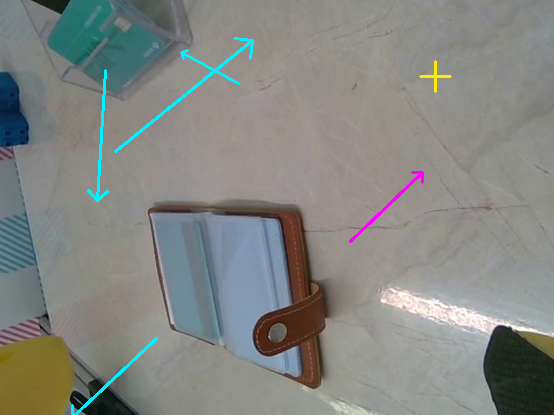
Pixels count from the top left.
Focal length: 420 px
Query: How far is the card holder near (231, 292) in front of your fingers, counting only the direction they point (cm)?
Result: 14.7 cm
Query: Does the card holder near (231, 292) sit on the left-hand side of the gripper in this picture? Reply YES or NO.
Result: YES
